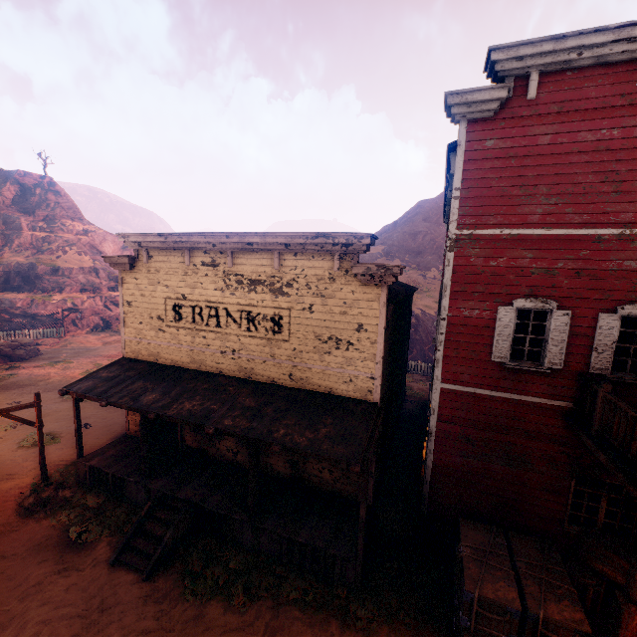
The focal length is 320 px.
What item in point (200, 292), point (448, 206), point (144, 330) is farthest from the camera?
point (448, 206)

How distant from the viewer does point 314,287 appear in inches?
369

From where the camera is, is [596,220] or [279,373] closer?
[596,220]

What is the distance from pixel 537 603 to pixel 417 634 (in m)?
2.74

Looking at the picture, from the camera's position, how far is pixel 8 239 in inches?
1604

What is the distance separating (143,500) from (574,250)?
46.0 feet

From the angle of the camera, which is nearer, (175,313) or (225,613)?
(225,613)

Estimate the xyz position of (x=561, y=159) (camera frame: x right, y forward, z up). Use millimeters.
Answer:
(5390, 7055, 3516)

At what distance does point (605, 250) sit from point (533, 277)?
4.68 feet

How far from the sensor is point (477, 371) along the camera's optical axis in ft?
26.9

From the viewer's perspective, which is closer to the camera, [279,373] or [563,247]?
[563,247]

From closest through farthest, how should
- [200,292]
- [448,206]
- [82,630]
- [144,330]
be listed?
[82,630], [200,292], [144,330], [448,206]

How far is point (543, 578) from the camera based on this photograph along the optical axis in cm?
659

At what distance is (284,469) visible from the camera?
34.6ft

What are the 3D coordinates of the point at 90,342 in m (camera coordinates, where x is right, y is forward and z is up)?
(-21.89, 30.52, -2.34)

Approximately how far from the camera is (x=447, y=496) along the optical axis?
886 centimetres

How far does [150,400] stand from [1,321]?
109 feet

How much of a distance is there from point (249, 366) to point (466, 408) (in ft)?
21.6

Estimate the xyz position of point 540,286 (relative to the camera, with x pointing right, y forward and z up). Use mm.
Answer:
(5219, 7473, 759)

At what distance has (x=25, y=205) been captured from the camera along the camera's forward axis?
4847cm

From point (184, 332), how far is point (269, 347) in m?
3.40

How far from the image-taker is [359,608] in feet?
24.6

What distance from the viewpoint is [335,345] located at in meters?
9.36
